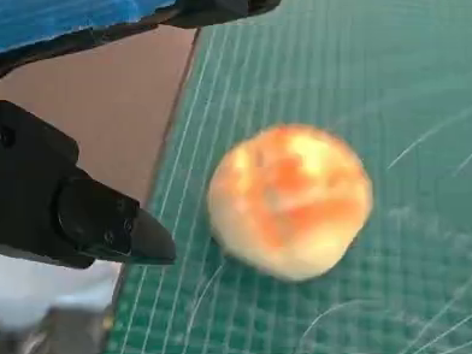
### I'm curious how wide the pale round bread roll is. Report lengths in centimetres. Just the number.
7.4

